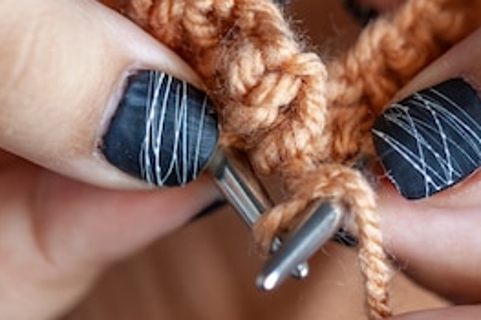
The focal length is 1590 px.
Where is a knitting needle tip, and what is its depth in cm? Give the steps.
Location: (300, 245)
Endpoints: (260, 288), (339, 205)
Size in pixels = √((339 - 260)² + (288 - 205)²) = 115 px
True size ≈ 1.3 cm
Depth = focal length × true size / size in pixels = 1590 × 1.3 / 115 = 18.0 cm
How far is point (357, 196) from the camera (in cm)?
19.0
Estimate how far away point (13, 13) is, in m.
0.18
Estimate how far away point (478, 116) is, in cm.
19.3
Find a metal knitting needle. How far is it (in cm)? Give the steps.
Location: (253, 207)
Endpoints: (216, 149), (299, 278)
Size in pixels = √((299 - 216)² + (278 - 149)²) = 153 px
True size ≈ 1.9 cm
Depth = focal length × true size / size in pixels = 1590 × 1.9 / 153 = 19.7 cm
